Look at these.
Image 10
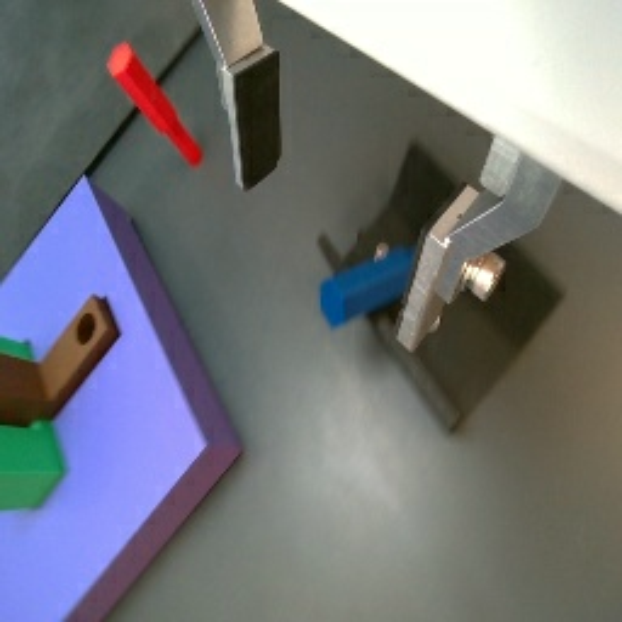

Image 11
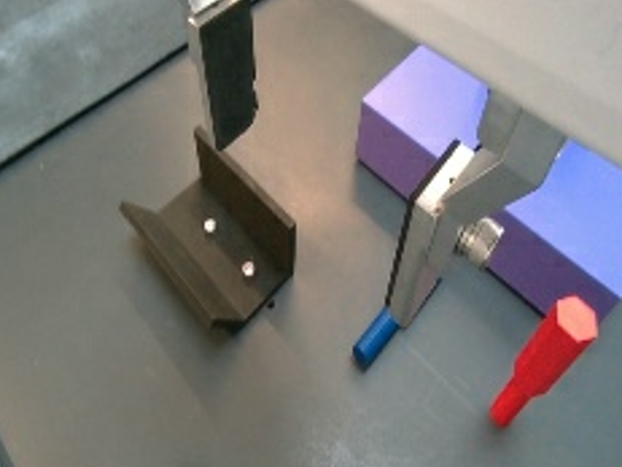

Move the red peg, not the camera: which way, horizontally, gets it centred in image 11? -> left
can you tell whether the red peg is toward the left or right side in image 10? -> left
